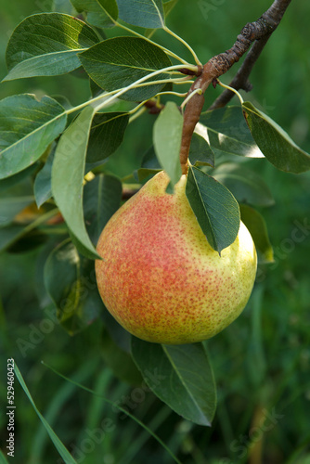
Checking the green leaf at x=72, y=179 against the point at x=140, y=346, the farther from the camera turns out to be the point at x=140, y=346.
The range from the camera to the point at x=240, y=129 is 41.7 cm.
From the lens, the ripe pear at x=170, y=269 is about 35.4 cm away.
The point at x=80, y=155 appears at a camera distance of 32.0 cm.
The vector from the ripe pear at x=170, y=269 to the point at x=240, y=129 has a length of 10.8 cm.
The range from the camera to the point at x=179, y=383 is 44.4 cm.
